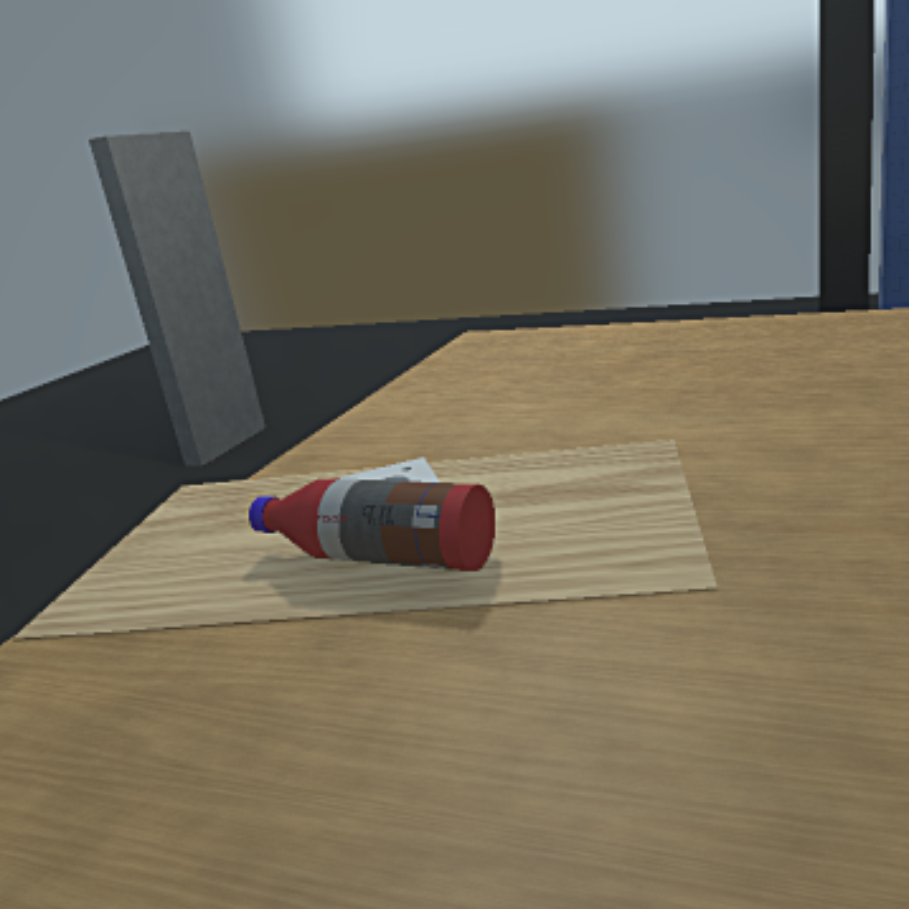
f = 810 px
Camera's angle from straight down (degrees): 69
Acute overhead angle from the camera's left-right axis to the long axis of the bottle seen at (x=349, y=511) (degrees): 26
